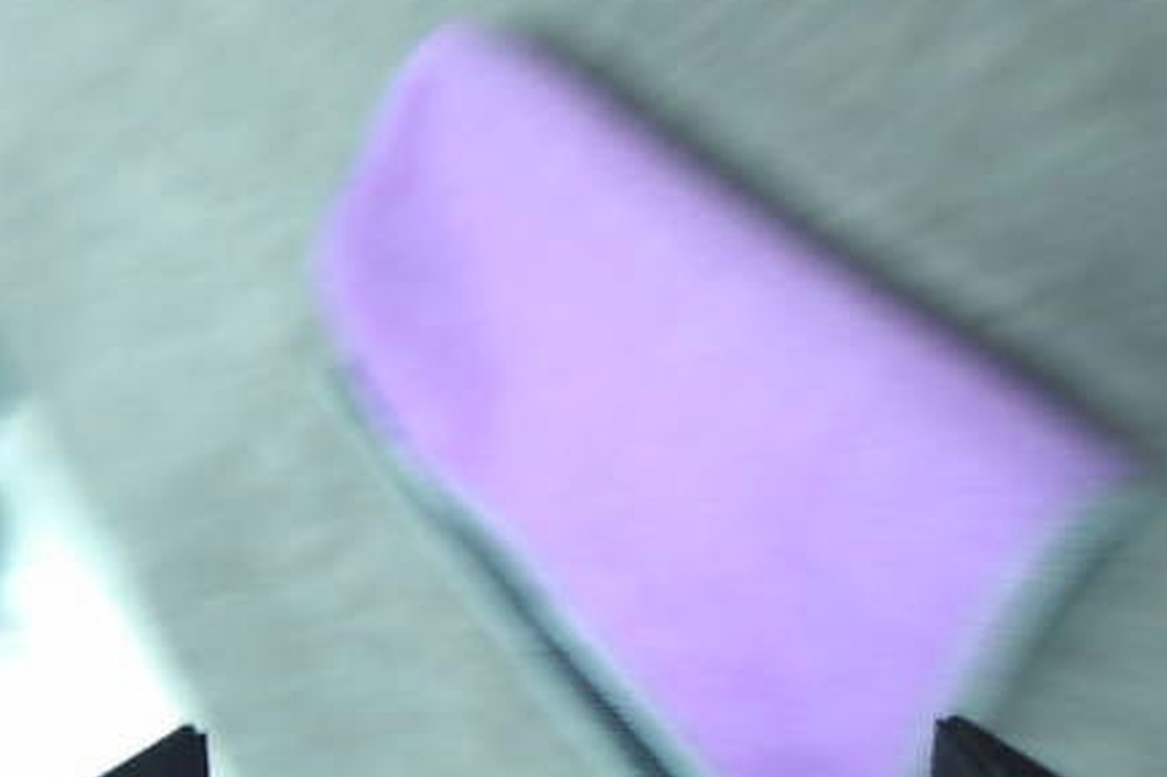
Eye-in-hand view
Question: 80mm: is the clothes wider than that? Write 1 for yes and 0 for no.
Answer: 1

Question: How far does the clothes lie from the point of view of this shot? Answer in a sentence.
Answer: The clothes sits about 275mm away.

